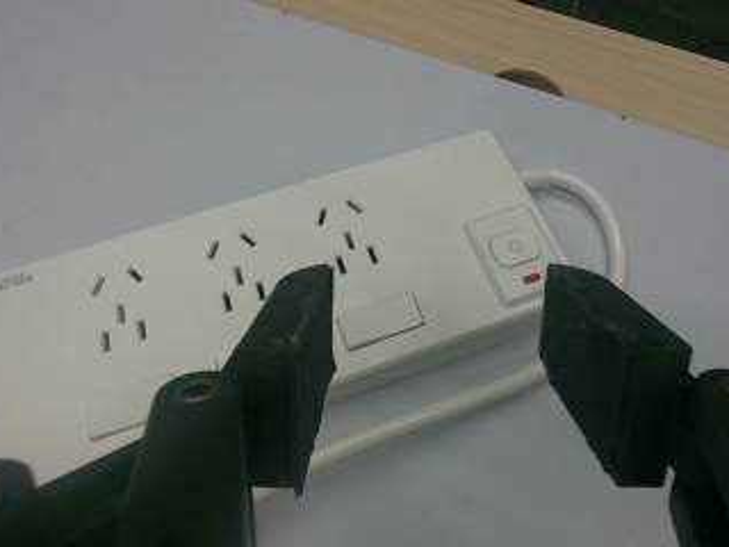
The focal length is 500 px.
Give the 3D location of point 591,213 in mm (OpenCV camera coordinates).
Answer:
(108, -29, 229)

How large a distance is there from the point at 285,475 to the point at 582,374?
5.3 cm

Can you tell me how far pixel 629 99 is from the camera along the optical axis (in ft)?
0.95

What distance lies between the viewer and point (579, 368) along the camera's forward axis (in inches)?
3.37

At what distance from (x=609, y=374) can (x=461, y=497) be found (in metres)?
0.11

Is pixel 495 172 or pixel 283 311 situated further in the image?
pixel 495 172

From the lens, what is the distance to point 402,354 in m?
0.18

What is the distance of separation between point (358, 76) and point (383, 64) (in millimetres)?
16

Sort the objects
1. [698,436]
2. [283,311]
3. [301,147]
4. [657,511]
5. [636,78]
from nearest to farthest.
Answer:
[698,436] < [283,311] < [657,511] < [301,147] < [636,78]

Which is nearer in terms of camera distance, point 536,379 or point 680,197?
point 536,379

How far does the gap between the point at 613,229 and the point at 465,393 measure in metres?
0.10

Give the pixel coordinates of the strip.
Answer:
(254, 297)

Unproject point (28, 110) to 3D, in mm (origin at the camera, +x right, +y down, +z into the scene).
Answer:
(-179, -87, 274)

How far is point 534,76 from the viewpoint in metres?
0.30

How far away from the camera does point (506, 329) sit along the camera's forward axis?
18.7 centimetres

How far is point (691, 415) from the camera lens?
0.07 m

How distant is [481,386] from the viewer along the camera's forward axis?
0.18 meters

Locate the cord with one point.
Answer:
(604, 215)

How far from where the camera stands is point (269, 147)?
0.836 feet
